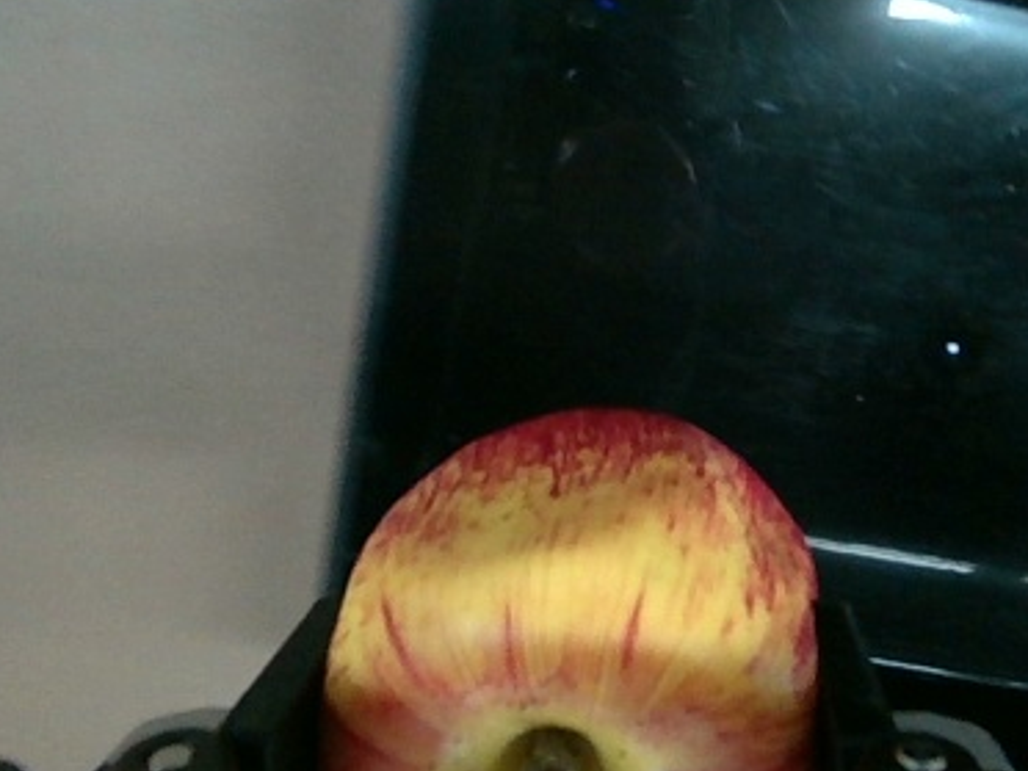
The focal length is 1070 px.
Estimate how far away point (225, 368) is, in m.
0.32
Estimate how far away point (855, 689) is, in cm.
13.1
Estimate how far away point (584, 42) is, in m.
0.30
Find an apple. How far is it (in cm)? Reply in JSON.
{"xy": [576, 670], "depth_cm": 11.9}
